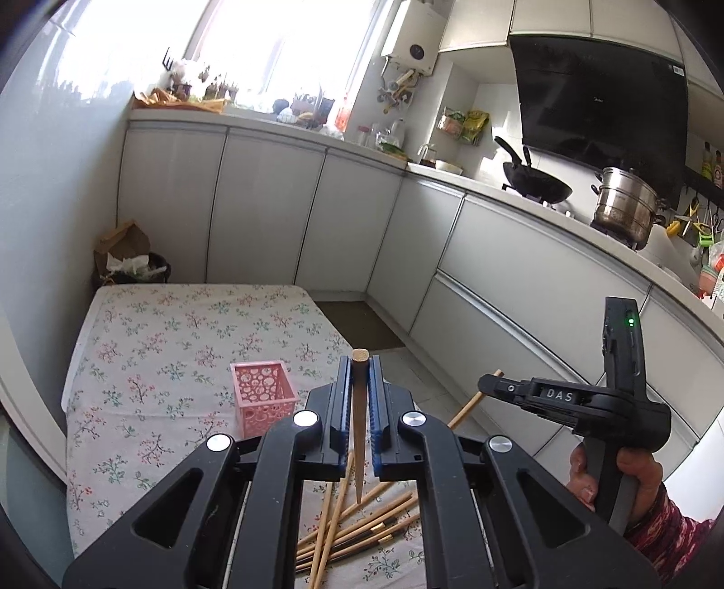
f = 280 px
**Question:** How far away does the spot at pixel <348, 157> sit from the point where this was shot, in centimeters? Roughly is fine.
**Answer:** Roughly 104 centimeters.

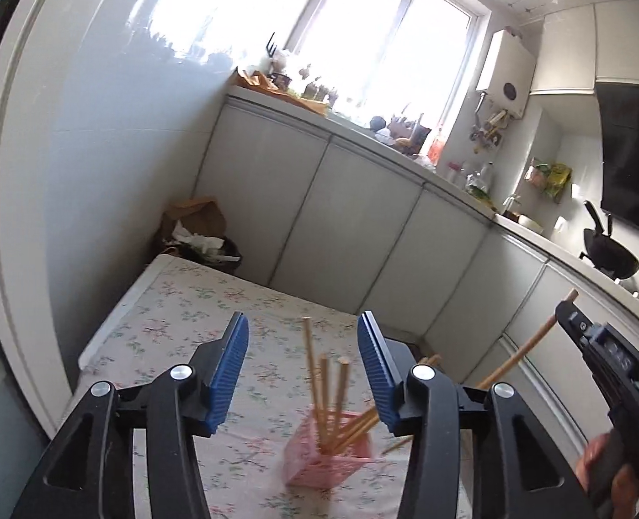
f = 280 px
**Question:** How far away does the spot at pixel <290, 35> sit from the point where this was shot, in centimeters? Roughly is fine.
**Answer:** Roughly 124 centimeters.

